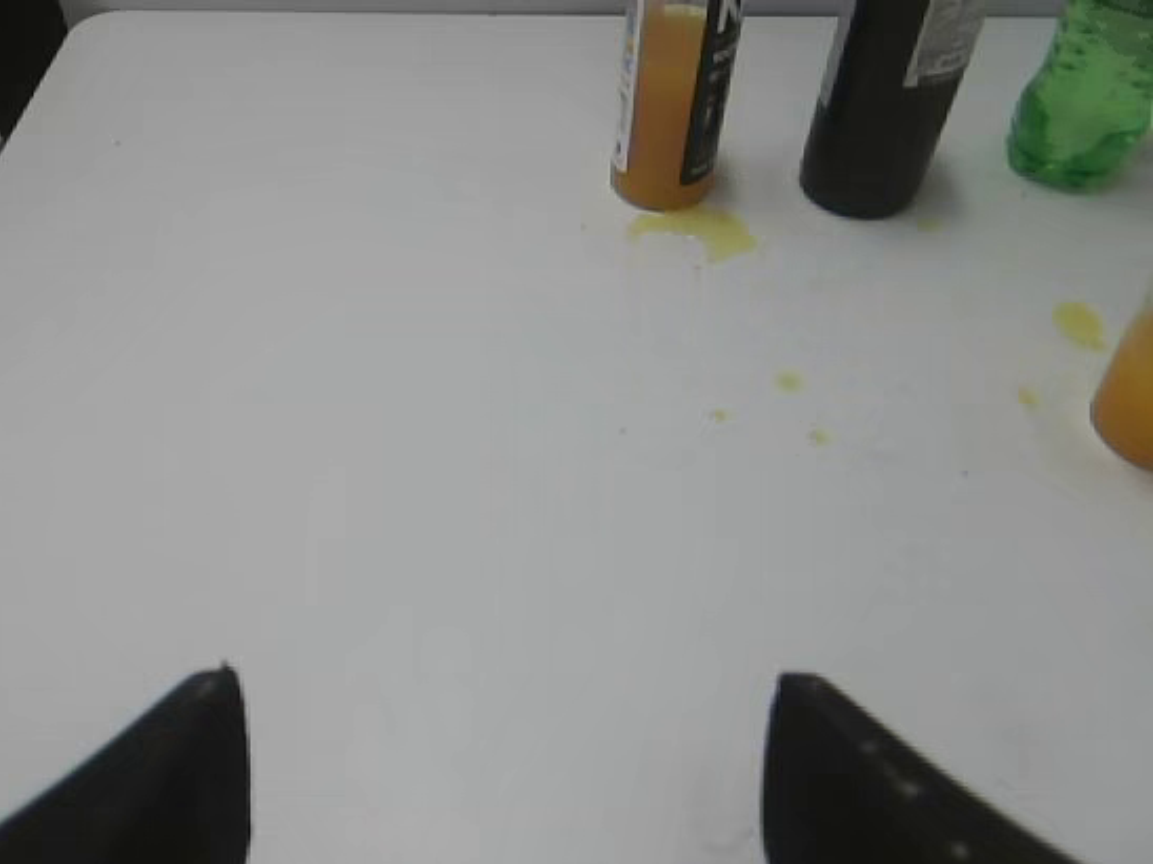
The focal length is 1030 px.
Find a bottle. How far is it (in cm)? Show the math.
Position in the image: (897, 62)
Endpoints: (826, 77), (943, 119)
Size in the image = √((943 - 826)² + (119 - 77)²) = 124 px
Real size ≈ 5.1 cm
Depth = focal length · real size / size in the image = 1030 · 5.1 / 124 = 42.4 cm
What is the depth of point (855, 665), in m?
0.330
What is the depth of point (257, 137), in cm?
51.3
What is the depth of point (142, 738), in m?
0.099
